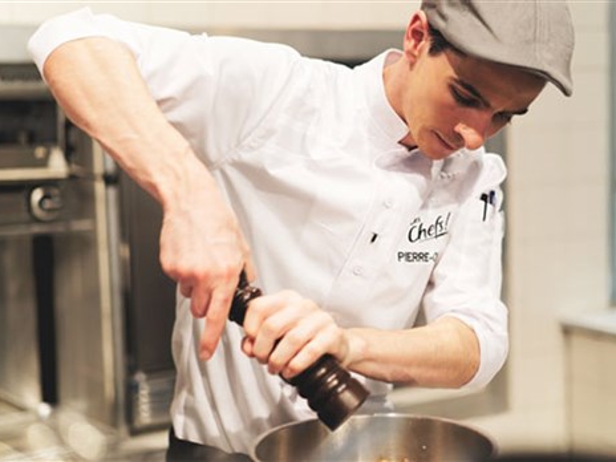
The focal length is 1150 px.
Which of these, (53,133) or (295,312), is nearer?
(295,312)

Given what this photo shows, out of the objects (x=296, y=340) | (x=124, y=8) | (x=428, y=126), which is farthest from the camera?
(x=124, y=8)

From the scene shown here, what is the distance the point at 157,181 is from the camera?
53.9 inches

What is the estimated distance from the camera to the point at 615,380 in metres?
3.16

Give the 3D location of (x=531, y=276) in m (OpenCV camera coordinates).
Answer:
(0.62, 0.13, 3.18)

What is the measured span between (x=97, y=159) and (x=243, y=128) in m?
0.90

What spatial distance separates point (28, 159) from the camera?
8.29ft

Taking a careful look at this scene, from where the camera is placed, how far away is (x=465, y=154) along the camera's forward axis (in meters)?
1.73

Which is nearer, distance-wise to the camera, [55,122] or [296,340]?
[296,340]

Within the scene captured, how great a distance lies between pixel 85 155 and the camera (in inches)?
99.5

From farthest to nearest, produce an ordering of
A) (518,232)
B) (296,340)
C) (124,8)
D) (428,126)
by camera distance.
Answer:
(518,232) → (124,8) → (428,126) → (296,340)

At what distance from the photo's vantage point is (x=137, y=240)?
253 centimetres

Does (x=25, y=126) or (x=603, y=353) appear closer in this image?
(x=25, y=126)

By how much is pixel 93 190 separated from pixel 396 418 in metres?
1.30

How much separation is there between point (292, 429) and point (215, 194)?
11.7 inches

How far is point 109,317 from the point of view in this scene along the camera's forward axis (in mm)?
2554

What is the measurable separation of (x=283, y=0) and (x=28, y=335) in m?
0.98

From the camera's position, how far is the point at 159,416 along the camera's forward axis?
2.64 meters

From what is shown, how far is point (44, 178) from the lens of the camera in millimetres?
2531

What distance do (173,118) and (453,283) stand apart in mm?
468

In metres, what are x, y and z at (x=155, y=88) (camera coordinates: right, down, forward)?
(-0.21, -0.19, 1.57)

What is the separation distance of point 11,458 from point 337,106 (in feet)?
3.51

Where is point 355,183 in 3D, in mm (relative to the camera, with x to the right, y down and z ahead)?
(70, -70, 1700)
